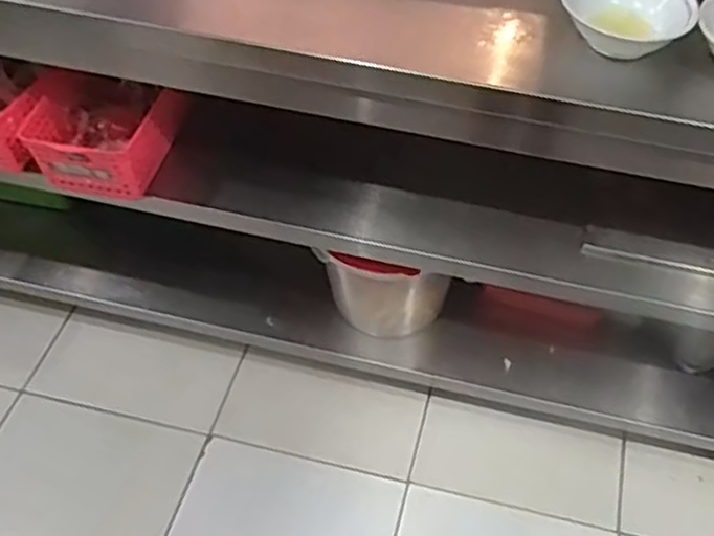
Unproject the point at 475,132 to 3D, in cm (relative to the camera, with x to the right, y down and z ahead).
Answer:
(20.9, -23.6, 125.9)

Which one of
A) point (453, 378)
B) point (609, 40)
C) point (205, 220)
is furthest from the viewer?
point (453, 378)

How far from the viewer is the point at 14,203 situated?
1.799 m

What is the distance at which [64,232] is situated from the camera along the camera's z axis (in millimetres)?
1782

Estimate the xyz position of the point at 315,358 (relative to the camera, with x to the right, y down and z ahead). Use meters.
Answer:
(-0.083, 0.194, 1.638)

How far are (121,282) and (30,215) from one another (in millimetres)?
342

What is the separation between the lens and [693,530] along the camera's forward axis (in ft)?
4.551

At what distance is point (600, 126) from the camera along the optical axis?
3.807 feet

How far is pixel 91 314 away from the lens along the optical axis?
5.641 ft

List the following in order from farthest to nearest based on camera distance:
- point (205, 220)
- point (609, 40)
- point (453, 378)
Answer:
point (453, 378) > point (205, 220) > point (609, 40)

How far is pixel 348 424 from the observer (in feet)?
5.180

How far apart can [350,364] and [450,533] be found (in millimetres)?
402

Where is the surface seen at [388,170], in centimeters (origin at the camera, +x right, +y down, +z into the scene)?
(6.5, -18.4, 137.7)

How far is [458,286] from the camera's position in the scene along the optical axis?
1.453 metres

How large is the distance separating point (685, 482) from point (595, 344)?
1.063 feet

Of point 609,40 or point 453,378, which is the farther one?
point 453,378

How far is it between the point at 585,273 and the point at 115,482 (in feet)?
3.355

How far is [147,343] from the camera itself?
1.688m

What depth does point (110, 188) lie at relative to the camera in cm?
115.9

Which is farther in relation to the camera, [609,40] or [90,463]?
[90,463]

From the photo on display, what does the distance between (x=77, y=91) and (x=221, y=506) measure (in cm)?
80.4

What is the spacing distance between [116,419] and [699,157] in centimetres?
122.2
